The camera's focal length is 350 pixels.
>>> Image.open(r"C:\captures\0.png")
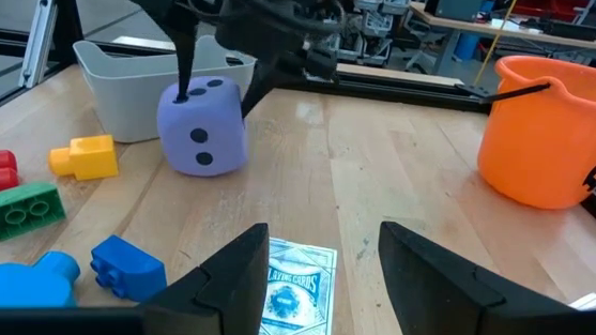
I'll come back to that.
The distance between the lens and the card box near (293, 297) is 9 inches.
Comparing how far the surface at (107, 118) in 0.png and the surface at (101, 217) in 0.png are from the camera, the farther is the surface at (107, 118) in 0.png.
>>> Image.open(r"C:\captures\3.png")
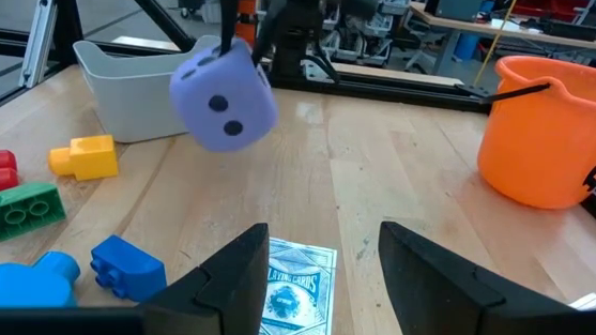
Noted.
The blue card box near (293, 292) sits 9 inches from the camera.
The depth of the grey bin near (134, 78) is 14 inches.
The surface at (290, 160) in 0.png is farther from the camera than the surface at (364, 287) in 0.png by 6 inches.
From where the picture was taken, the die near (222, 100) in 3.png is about 12 inches away.
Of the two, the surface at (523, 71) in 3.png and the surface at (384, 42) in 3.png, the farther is the surface at (384, 42) in 3.png.
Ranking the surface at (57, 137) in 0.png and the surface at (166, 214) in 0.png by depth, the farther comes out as the surface at (57, 137) in 0.png.
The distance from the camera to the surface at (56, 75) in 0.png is 21 inches.
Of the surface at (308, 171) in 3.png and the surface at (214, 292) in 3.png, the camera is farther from the surface at (308, 171) in 3.png.
